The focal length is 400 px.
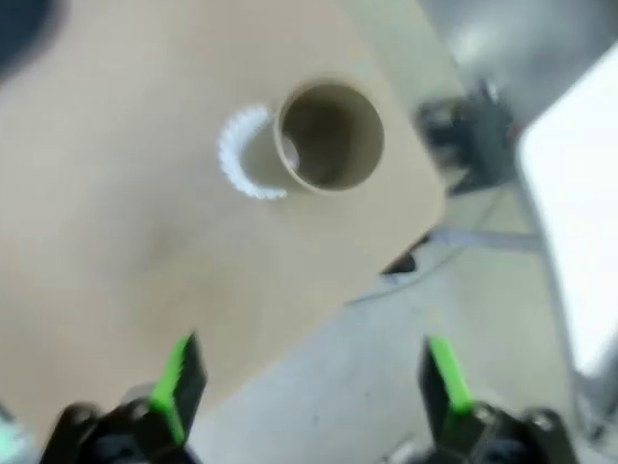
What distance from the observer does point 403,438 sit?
1577mm

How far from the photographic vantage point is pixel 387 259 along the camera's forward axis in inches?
19.02

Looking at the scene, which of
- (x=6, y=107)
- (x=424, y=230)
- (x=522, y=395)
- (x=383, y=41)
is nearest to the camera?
(x=6, y=107)

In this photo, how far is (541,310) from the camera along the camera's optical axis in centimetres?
191.2

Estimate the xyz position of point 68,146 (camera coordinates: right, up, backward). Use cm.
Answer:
(-23.7, 8.5, -33.9)

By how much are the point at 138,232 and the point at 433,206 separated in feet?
1.180

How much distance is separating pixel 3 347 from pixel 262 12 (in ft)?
1.525

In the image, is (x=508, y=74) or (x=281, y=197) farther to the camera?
(x=508, y=74)

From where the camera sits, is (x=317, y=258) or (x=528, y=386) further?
(x=528, y=386)

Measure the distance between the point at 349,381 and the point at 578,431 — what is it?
7.646ft

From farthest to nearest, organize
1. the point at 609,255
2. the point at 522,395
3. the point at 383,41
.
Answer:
the point at 522,395 > the point at 383,41 > the point at 609,255

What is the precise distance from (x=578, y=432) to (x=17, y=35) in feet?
11.797

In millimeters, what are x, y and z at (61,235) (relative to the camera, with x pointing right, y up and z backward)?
(-245, -4, -342)

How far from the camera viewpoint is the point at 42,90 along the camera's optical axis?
321mm

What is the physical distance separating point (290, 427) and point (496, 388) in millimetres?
1135

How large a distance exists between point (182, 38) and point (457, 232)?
891 mm

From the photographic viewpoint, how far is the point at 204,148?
1.282 ft

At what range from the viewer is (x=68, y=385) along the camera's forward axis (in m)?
0.350

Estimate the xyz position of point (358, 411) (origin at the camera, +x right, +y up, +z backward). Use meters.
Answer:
(0.199, -0.715, -1.473)

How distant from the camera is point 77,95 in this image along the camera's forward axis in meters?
0.337

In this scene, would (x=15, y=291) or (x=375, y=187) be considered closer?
(x=15, y=291)

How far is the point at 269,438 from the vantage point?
1.333 meters

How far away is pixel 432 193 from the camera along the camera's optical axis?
502 millimetres
